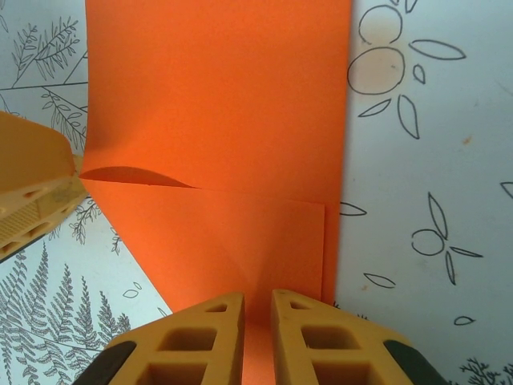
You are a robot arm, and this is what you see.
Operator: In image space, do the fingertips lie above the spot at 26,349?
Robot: Yes
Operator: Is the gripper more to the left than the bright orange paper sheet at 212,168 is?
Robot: No
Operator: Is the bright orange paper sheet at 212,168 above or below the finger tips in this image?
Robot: Above
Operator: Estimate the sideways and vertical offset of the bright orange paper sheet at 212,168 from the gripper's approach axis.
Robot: 1.4 cm left / 3.5 cm up
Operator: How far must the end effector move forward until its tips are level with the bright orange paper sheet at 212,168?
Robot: 2.2 cm
